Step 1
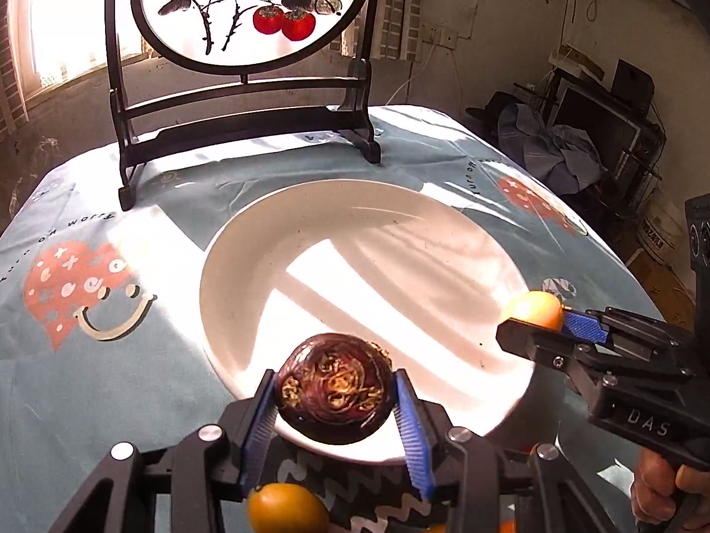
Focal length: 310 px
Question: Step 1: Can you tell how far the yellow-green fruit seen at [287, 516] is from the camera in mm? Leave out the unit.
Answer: 113

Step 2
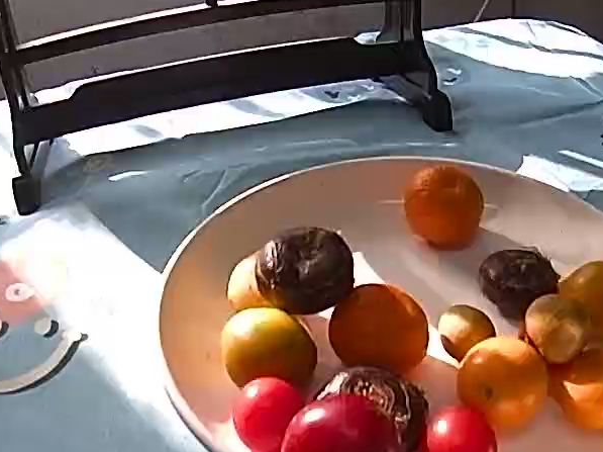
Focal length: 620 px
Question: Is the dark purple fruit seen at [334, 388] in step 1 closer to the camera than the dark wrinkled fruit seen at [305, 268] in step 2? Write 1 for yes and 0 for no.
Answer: 1

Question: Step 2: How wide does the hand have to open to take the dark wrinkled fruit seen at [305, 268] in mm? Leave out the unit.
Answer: 43

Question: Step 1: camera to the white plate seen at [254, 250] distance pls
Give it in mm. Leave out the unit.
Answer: 242

